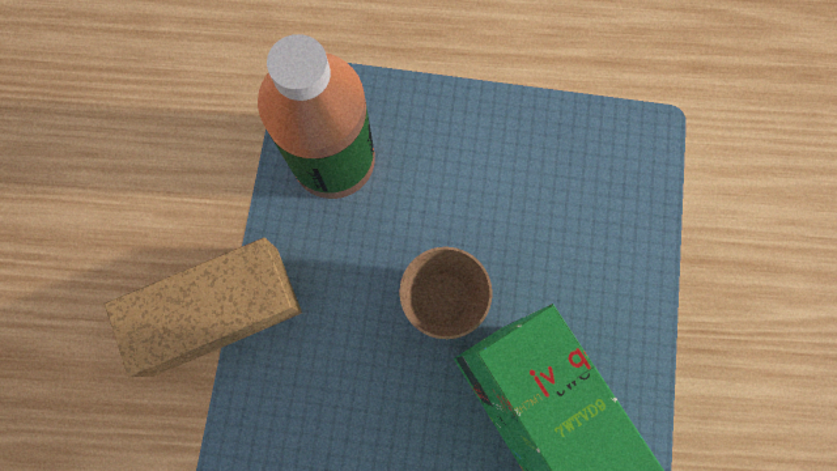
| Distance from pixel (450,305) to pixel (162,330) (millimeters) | 185 mm |
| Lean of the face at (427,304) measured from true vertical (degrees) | 89 degrees |
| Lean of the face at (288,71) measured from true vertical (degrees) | 90 degrees |
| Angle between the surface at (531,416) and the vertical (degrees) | 90 degrees |
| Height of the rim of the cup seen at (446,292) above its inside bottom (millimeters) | 39 mm |
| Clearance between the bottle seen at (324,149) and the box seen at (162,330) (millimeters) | 46 mm |
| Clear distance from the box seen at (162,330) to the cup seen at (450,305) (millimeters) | 68 mm |
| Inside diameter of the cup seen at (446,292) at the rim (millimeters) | 54 mm |
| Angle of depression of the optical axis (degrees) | 77 degrees |
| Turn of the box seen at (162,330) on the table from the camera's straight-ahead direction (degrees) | 64 degrees |
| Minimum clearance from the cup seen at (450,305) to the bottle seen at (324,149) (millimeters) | 71 mm |
